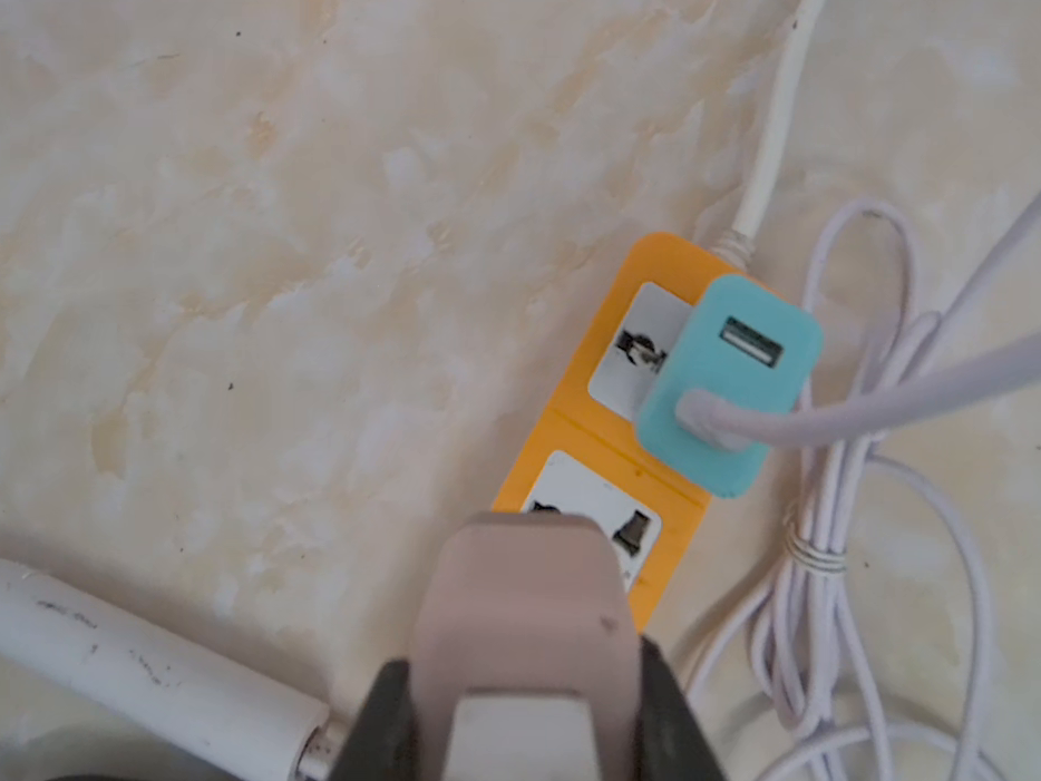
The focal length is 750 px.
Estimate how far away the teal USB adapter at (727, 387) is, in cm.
16.5
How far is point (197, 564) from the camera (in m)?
0.245
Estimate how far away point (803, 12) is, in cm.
23.2
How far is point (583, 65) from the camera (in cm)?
25.3
